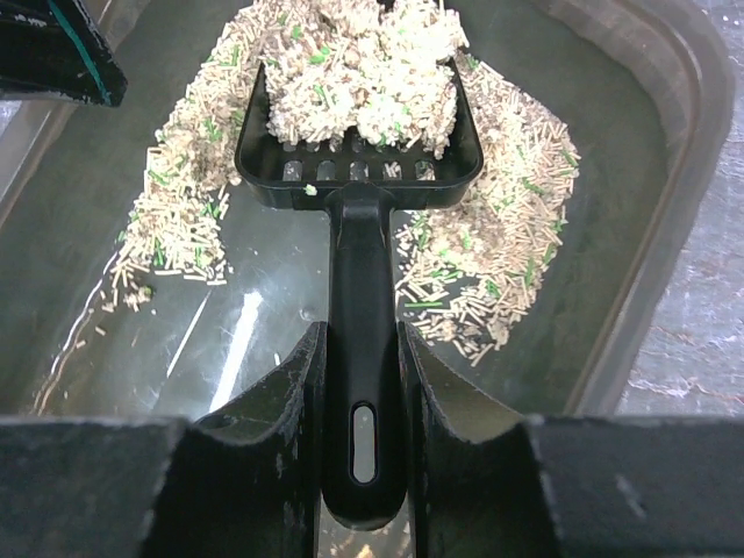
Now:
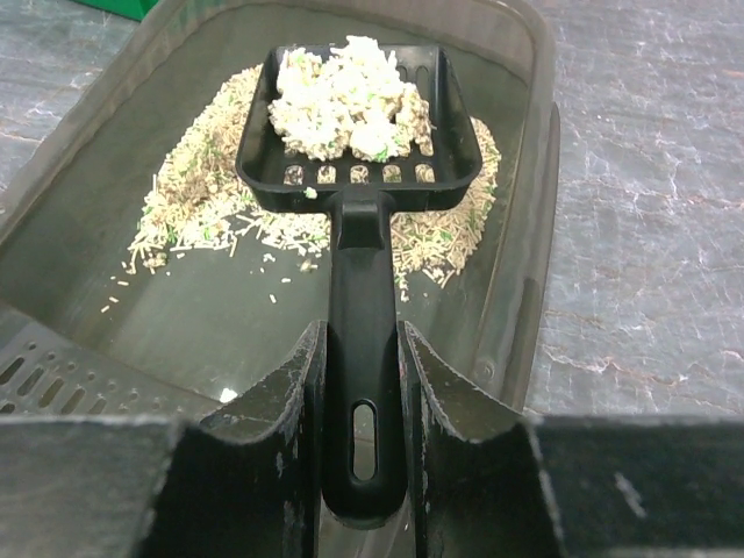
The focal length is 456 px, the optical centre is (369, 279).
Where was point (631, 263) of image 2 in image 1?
[736, 253]
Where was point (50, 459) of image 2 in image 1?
on the gripper
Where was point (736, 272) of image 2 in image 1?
out of view
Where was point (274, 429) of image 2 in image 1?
on the gripper
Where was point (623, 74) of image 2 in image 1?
out of view
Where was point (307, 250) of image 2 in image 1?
hidden
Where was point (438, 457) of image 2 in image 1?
on the gripper
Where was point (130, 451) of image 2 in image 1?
on the gripper
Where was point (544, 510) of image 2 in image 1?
on the gripper
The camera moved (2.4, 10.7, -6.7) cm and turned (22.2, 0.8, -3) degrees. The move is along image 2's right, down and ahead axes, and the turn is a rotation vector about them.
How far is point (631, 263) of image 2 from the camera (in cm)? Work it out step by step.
Same point in image 1: (736, 253)
Lens distortion: small
Without the rotation = (736, 253) rotated by (-22.2, -0.8, 3) degrees = (745, 456)
Disparity in y = 456 - 263 = 193 px
Pixels from centre = 456 - 279 = 177 px
Depth = (focal length * move down - pixels from centre * move ahead) / disparity = (456 * 10.7 - 177 * (-6.7)) / 193 = (4879.2 - (-1185.9)) / 193 = 6065.1 / 193 = 31.4 cm
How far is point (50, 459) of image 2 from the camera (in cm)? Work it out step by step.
Same point in image 1: it moves with the camera, so can't triangulate
Depth: about 3.2 cm
